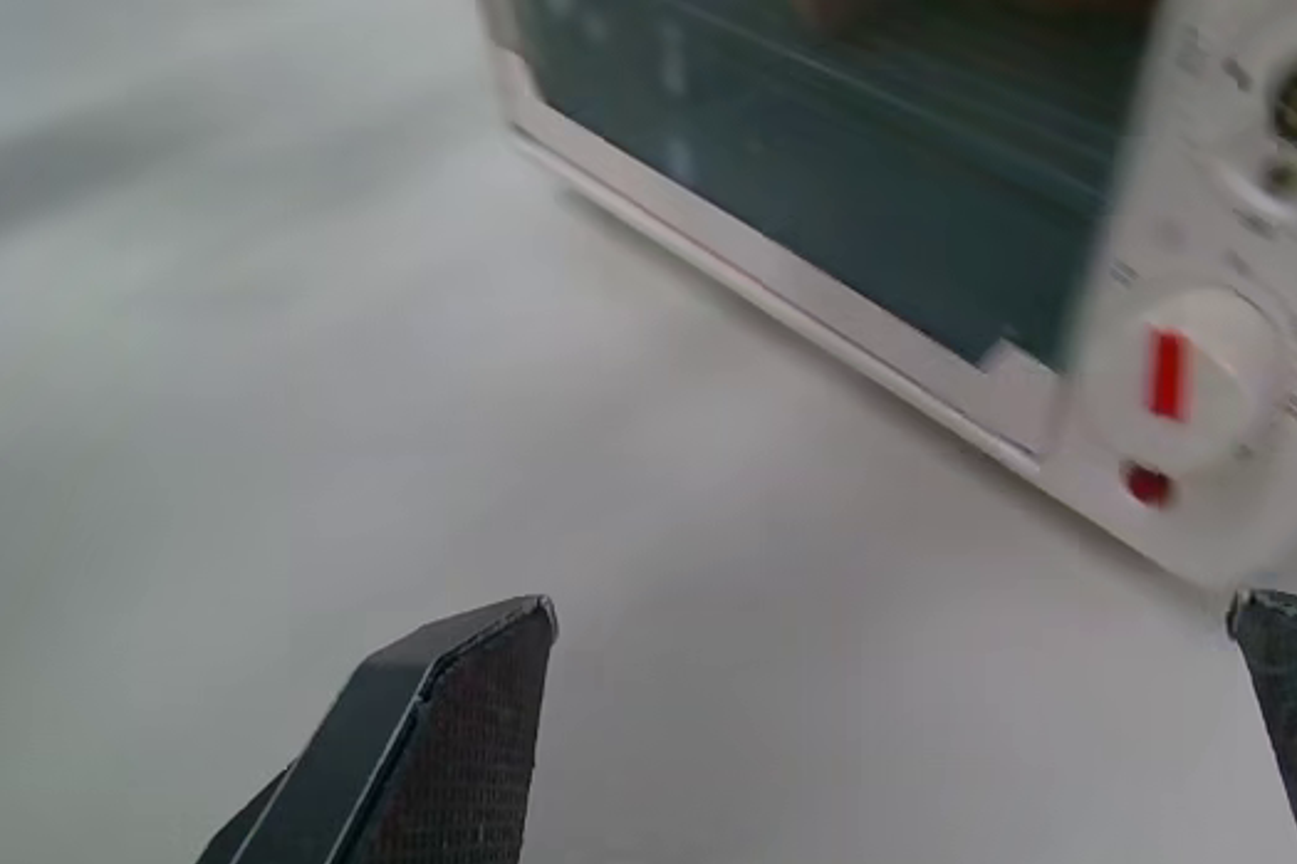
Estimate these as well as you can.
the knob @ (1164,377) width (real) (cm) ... 4.1
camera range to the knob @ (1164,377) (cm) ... 20.2
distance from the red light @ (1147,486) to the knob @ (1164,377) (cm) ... 3.8
